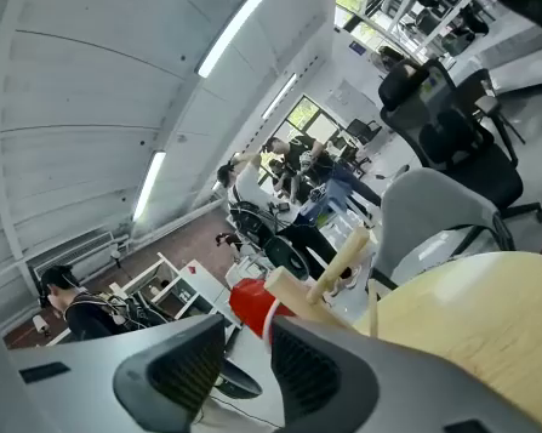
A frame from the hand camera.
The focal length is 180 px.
[request] Farther one, the spot at pixel (x=157, y=243) or the spot at pixel (x=144, y=161)? Reply in plain English.
[reply] Looking at the spot at pixel (x=157, y=243) and the spot at pixel (x=144, y=161), the one further back is the spot at pixel (x=157, y=243).
[request] Which one is farther, camera-wise: the spot at pixel (x=404, y=188) or the spot at pixel (x=406, y=114)? Reply in plain English.
[reply] Of the spot at pixel (x=404, y=188) and the spot at pixel (x=406, y=114), the one sitting further away is the spot at pixel (x=406, y=114).
[request] The spot at pixel (x=381, y=172) to the spot at pixel (x=406, y=114), how far, in feet? Reply in plain English.
[reply] A string stretched from the spot at pixel (x=381, y=172) to the spot at pixel (x=406, y=114) would measure 9.5 feet.
[request] how much deeper in the frame is the spot at pixel (x=381, y=172) than the spot at pixel (x=101, y=204)
I need it in feet. Reply in plain English.
[reply] The distance from the camera to the spot at pixel (x=381, y=172) exceeds that to the spot at pixel (x=101, y=204) by 4.6 feet.
[request] From the spot at pixel (x=144, y=161), how far is the spot at pixel (x=101, y=204), in feet? Reply in plain English.
[reply] The segment joining the spot at pixel (x=144, y=161) and the spot at pixel (x=101, y=204) has a length of 3.1 feet.
